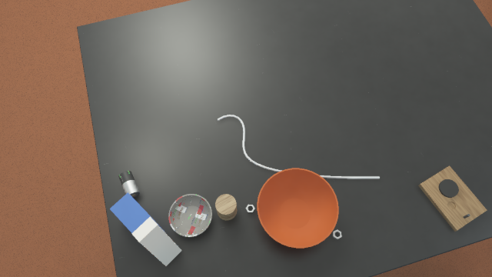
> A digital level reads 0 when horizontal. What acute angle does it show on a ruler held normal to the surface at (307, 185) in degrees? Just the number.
42
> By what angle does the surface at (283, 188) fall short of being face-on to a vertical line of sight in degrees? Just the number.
43
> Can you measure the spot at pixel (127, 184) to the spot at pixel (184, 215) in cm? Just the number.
16.0
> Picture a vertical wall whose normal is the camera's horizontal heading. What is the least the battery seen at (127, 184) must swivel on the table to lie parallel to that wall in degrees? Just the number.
63
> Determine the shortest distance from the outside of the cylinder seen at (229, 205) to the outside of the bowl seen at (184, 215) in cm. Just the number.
1.1
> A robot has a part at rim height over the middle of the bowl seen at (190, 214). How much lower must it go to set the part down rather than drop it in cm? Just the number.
2.5
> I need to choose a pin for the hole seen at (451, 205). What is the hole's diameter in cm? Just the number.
2.0
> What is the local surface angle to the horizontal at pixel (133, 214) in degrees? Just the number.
0
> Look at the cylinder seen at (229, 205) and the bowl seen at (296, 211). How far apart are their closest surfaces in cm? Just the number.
4.8
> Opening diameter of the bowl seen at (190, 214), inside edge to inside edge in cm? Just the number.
9.7
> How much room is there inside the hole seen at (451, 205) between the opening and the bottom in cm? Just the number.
0.5
